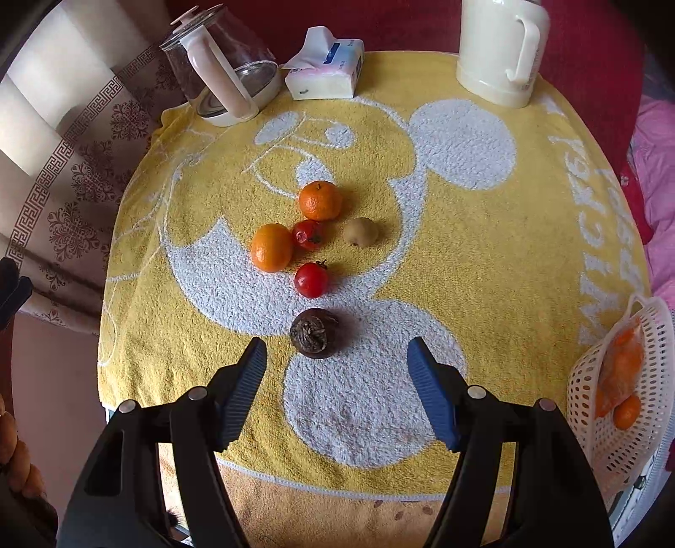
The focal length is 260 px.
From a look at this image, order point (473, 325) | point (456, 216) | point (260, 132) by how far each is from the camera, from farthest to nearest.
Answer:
point (260, 132) > point (456, 216) > point (473, 325)

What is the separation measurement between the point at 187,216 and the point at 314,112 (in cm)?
21.7

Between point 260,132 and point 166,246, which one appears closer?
point 166,246

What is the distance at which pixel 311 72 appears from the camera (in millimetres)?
265

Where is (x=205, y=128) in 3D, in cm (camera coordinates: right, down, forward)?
(-22.0, -25.3, 35.1)

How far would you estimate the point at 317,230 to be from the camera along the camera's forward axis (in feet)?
0.743

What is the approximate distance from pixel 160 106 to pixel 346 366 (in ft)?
2.935

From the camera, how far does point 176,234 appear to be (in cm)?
28.3

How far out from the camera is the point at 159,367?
23.4 centimetres

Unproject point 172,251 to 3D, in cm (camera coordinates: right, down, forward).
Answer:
(-20.2, -3.2, 27.9)

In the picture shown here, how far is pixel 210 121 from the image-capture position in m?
0.328

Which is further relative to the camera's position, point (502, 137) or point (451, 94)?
point (451, 94)

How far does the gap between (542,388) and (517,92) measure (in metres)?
0.365

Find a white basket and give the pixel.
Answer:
(655, 372)

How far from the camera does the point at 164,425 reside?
0.060 m

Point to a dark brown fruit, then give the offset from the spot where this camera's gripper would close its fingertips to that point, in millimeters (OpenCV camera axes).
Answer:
[314, 332], offset (-16, 6, 64)

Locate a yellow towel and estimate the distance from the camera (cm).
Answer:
[484, 261], 20.4 cm

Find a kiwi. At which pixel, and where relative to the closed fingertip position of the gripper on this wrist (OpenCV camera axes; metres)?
(361, 232), offset (0.021, -0.073, 0.084)

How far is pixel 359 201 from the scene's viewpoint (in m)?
0.246

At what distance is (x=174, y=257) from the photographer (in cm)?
27.6

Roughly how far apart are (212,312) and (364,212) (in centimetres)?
18.2
